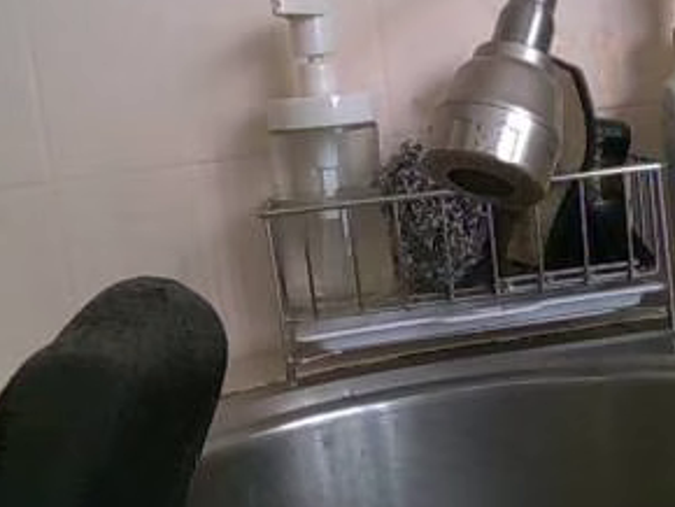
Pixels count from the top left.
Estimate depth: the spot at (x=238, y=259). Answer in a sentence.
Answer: The estimated depth of the spot at (x=238, y=259) from the camera is 20.9 inches.
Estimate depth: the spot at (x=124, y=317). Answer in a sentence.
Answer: The estimated depth of the spot at (x=124, y=317) from the camera is 3.6 inches.
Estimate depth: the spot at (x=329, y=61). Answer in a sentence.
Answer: The estimated depth of the spot at (x=329, y=61) from the camera is 18.9 inches.
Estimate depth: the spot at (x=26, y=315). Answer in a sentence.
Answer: The estimated depth of the spot at (x=26, y=315) from the camera is 21.0 inches.
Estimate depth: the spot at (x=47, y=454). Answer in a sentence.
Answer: The estimated depth of the spot at (x=47, y=454) from the camera is 2.7 inches.
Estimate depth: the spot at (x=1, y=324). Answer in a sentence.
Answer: The estimated depth of the spot at (x=1, y=324) from the camera is 21.0 inches.
